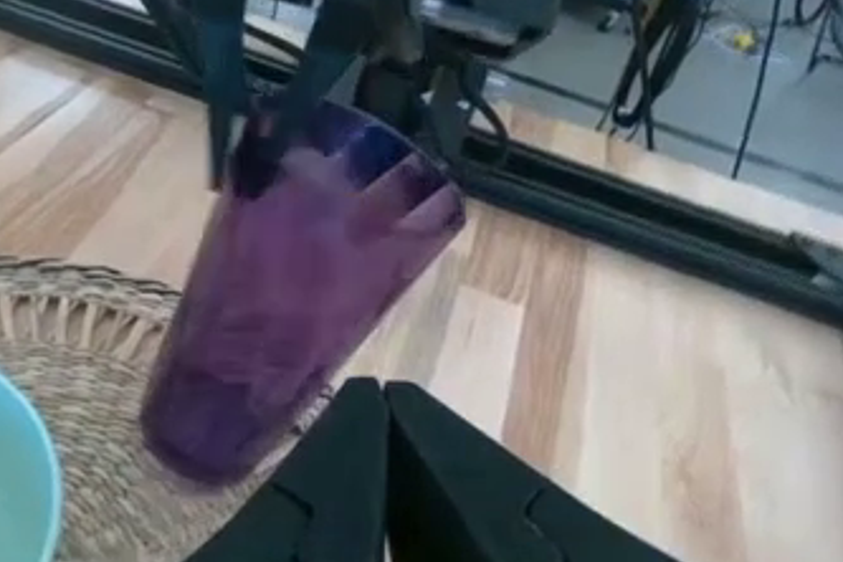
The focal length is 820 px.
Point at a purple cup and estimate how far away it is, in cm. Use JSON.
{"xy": [340, 213], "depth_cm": 26.3}
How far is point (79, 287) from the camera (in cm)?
45.0
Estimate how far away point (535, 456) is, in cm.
42.9
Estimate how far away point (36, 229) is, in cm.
48.7
